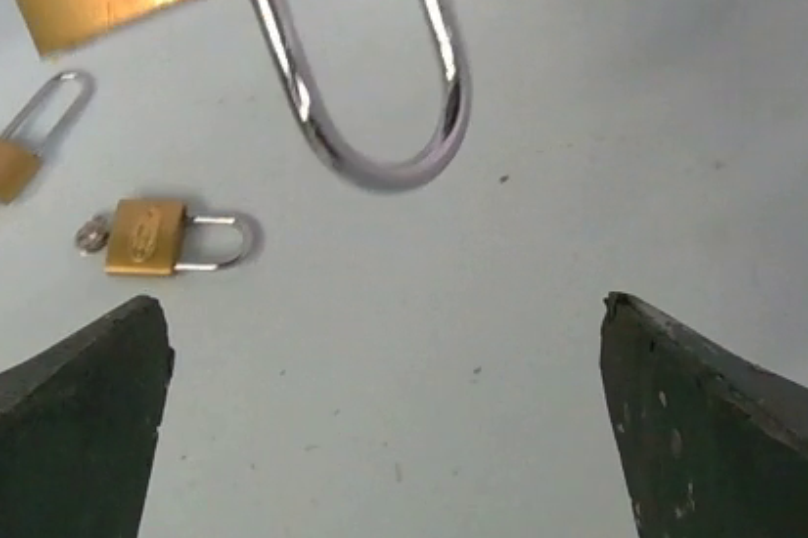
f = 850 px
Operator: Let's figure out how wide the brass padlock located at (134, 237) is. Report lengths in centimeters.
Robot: 3.6 centimeters.
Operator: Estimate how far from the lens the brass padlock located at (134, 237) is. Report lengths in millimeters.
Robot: 384 millimeters.
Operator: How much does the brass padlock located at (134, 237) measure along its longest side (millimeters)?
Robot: 83 millimeters.
